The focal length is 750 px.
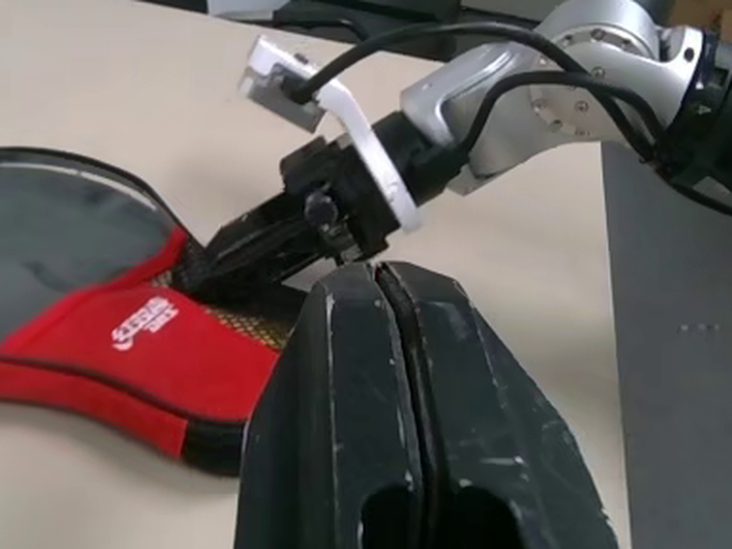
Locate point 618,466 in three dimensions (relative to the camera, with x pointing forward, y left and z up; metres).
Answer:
(0.328, -0.105, -0.080)

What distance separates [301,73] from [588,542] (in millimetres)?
287

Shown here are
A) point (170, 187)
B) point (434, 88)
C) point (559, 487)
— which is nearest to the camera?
point (559, 487)

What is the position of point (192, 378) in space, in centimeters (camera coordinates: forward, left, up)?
(30.4, 7.0, -4.2)

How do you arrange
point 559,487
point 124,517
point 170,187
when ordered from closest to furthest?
point 559,487 < point 124,517 < point 170,187

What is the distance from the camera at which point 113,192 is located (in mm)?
426

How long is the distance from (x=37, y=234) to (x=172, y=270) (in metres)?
0.077

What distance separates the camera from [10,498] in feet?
0.880

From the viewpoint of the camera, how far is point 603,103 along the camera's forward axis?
0.321 metres

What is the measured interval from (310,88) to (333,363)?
0.894 feet

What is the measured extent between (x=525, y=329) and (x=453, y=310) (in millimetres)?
321

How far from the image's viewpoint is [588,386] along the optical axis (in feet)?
1.203

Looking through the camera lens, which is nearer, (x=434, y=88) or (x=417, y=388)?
(x=417, y=388)

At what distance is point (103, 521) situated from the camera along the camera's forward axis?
0.268 m

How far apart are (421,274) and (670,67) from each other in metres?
0.267

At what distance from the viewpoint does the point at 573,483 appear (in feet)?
0.218

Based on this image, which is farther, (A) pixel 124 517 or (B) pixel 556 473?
(A) pixel 124 517

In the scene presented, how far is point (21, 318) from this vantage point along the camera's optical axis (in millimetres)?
331

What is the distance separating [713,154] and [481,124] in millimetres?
97

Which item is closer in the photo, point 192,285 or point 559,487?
point 559,487

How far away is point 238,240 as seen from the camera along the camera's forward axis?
1.176 ft

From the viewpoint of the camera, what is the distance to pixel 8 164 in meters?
0.430

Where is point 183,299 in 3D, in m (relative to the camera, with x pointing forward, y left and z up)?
(0.336, 0.083, -0.011)
